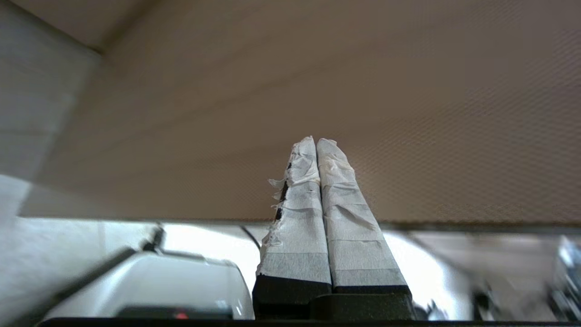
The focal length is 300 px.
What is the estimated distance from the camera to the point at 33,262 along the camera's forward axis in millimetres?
596

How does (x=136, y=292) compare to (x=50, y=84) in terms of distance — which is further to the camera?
(x=50, y=84)

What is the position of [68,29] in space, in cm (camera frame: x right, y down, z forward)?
(-48.2, -29.9, 62.6)

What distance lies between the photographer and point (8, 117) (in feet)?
1.937

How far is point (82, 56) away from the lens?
699 millimetres

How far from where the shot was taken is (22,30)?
618 millimetres

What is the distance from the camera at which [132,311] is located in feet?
1.669

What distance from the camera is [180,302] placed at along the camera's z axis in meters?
0.571

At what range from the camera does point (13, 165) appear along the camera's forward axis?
59.0 centimetres

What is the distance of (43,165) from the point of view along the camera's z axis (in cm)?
61.7

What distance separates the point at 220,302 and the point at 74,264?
0.339m

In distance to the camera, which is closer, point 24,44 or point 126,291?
point 126,291

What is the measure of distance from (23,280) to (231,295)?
41.4 cm

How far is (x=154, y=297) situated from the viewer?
0.532 metres

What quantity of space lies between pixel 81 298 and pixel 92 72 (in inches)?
21.05

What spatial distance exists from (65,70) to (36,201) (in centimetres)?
31.2

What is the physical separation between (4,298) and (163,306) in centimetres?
31.4

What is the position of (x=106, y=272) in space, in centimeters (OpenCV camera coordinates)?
(-30.8, 17.4, 48.4)

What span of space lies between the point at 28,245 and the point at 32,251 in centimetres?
1.4

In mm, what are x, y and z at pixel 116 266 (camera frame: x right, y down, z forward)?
(-298, 168, 495)

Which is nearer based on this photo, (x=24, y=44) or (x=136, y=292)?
(x=136, y=292)
